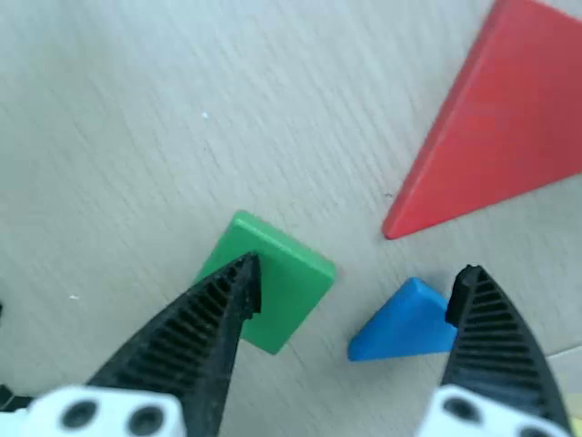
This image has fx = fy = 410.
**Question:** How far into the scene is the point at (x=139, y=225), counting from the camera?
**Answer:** Approx. 13 centimeters

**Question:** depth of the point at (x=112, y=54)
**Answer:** Approx. 11 centimeters

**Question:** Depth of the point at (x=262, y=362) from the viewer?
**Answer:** Approx. 15 centimeters

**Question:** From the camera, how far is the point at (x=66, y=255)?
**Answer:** Approx. 13 centimeters

